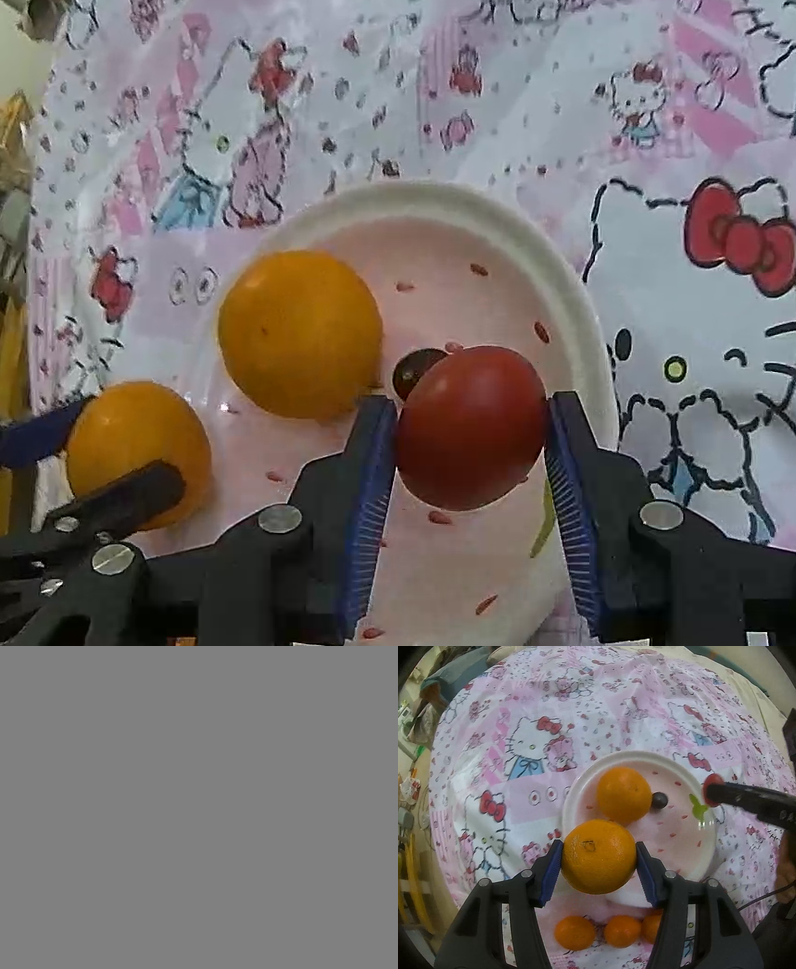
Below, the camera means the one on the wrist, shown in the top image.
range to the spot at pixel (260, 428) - 24.9 cm
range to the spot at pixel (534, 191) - 20.5 cm
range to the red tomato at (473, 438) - 10.7 cm
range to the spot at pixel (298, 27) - 31.0 cm
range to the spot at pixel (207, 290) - 28.1 cm
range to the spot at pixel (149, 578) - 7.2 cm
